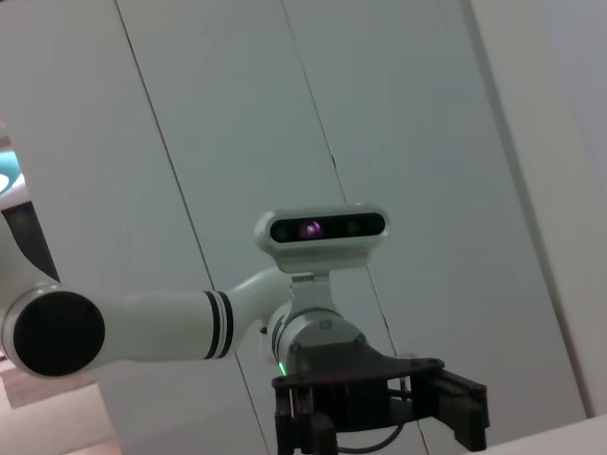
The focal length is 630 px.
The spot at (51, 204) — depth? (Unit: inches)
around 47.1 in
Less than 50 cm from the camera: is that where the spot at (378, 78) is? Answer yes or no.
no
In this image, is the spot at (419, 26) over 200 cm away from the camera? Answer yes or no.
no
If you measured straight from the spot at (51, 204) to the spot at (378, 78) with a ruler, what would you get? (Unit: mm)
around 653 mm
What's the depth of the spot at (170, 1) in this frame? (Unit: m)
around 1.143 m
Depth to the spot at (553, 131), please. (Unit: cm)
around 97.0 cm
